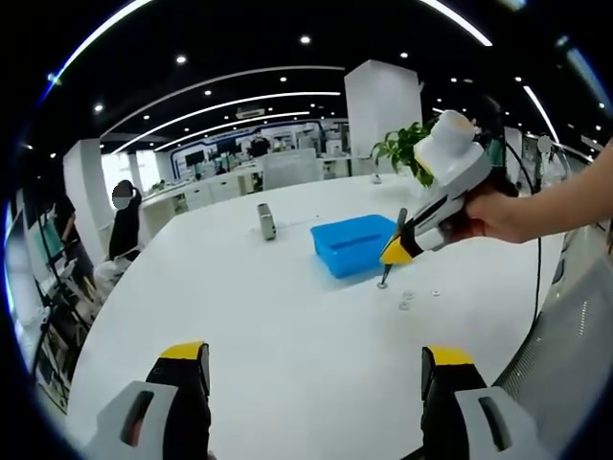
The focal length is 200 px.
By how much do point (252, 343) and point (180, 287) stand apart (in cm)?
24.2

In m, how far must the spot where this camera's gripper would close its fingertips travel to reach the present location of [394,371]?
0.134

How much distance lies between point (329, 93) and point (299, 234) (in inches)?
196.85

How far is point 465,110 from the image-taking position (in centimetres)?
310.6

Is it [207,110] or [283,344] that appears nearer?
[283,344]

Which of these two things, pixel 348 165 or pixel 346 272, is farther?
pixel 348 165

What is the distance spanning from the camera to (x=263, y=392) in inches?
6.99

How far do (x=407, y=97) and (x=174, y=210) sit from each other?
171.73 inches

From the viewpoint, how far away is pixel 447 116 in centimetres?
12.3

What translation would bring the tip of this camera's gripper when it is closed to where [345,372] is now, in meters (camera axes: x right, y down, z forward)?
(0.027, 0.080, 0.080)

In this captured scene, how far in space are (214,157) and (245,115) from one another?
4.703ft

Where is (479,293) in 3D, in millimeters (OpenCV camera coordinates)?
(275, 76, 257)

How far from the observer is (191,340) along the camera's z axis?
0.786ft

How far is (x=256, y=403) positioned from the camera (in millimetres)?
164

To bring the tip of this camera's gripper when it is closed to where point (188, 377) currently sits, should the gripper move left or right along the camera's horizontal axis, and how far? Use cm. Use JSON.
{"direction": "left", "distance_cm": 5.8}

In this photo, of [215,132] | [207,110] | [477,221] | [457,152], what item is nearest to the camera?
[457,152]

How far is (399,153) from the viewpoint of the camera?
2.173ft

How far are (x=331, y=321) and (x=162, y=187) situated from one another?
5.660 m

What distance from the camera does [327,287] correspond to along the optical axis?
1.083 ft

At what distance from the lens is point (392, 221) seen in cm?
40.8

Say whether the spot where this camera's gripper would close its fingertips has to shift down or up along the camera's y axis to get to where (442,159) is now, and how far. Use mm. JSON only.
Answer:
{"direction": "up", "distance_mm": 142}

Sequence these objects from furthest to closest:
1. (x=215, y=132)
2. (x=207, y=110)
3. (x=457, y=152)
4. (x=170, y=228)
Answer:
(x=215, y=132) > (x=207, y=110) > (x=170, y=228) > (x=457, y=152)

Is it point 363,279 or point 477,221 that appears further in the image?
point 363,279

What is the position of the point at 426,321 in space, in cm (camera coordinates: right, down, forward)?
(15.1, 10.1, 23.8)

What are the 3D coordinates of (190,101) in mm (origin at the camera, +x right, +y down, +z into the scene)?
(-2623, -3035, 2689)

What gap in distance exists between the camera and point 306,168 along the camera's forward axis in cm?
164.3

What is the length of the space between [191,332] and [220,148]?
572.3cm
